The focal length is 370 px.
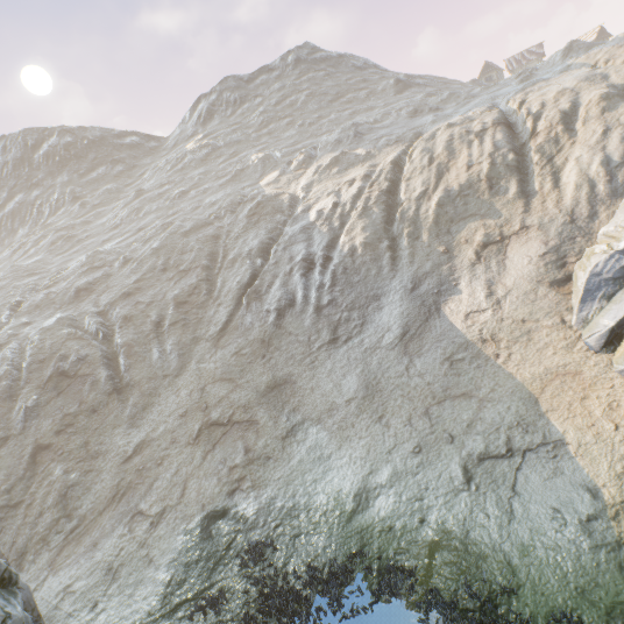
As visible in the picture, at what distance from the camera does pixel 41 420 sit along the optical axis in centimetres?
2260

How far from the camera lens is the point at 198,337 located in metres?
26.7

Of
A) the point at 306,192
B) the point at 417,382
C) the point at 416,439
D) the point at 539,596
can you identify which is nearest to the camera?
the point at 539,596

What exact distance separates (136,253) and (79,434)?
79.3 feet

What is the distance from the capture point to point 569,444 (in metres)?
11.8

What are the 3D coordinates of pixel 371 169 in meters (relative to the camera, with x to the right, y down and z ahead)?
(6.10, -14.57, 38.16)

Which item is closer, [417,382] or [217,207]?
[417,382]

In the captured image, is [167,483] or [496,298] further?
[496,298]

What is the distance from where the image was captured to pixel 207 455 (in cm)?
1763

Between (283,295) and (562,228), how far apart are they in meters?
16.7

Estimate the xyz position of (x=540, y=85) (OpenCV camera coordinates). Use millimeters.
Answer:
(20969, -20783, 34330)

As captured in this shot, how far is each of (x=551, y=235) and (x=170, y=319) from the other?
25.4 meters

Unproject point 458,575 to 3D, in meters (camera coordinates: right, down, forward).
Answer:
(3.91, 7.07, 9.95)

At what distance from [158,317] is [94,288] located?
39.8 feet

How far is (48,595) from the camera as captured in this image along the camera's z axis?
47.5 ft

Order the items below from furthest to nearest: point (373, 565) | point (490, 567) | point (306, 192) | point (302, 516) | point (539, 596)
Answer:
point (306, 192)
point (302, 516)
point (373, 565)
point (490, 567)
point (539, 596)

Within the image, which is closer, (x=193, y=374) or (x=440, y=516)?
(x=440, y=516)

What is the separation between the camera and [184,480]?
16902mm

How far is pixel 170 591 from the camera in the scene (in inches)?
500

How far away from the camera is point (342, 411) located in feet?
57.7

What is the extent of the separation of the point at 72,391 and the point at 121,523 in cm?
1160

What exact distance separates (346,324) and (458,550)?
13514 millimetres

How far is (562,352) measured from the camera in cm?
1469
